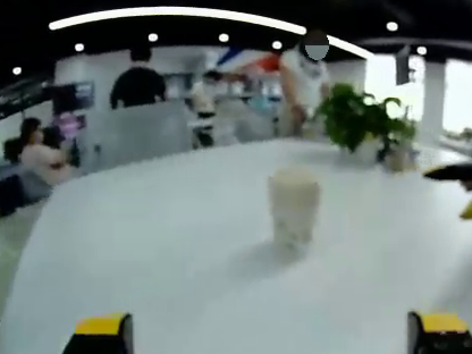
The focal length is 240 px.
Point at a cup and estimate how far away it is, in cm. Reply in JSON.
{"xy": [293, 186], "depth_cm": 28.9}
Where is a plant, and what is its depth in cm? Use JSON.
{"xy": [356, 118], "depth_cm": 73.0}
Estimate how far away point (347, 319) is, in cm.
23.5
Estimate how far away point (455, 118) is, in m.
3.706
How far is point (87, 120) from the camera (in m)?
2.199
